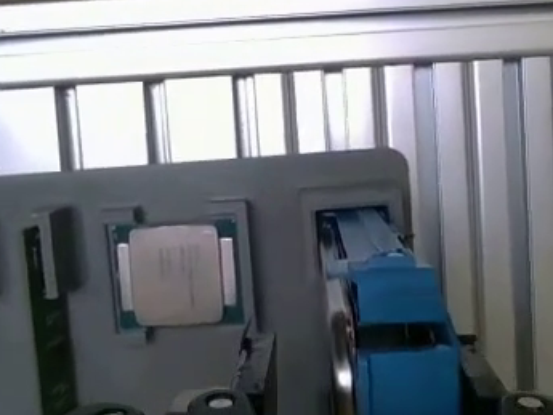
Query: What distance is the disk near (404, 335) from the camera at?
1: 133 mm
2: 70 mm
3: 37 mm
4: 251 mm
Result: 1
Query: Give me the depth of the processor chip near (177, 276).
1: 267 mm
2: 131 mm
3: 542 mm
4: 65 mm
Result: 1
Query: Quick one: depth of the point at (249, 52)?
1: 463 mm
2: 274 mm
3: 162 mm
Result: 2
Query: I'm wondering how far the point at (518, 340) is from the disk near (404, 335).
1: 178 mm
2: 379 mm
3: 807 mm
4: 1719 mm
Result: 1
Query: distance camera the point at (279, 271)
1: 277 mm
2: 189 mm
3: 129 mm
Result: 1
